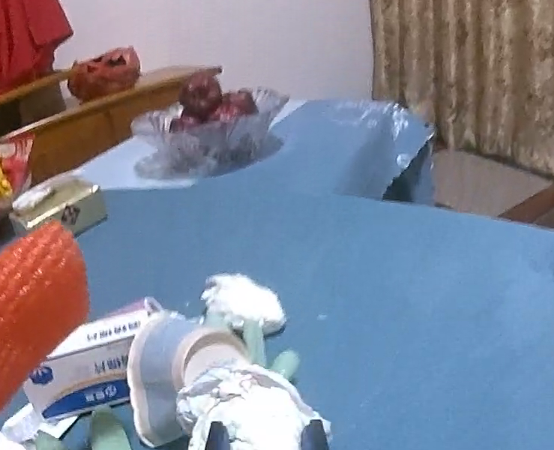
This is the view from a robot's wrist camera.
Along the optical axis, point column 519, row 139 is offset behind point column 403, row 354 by 1681 millimetres.
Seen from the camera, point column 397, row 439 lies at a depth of 252 millimetres.
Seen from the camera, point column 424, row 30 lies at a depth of 2214 millimetres.
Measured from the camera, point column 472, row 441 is 242 millimetres away.
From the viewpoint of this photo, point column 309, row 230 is 493 millimetres away.
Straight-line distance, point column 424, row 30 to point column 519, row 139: 750 millimetres.
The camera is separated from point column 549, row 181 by 1825 millimetres.
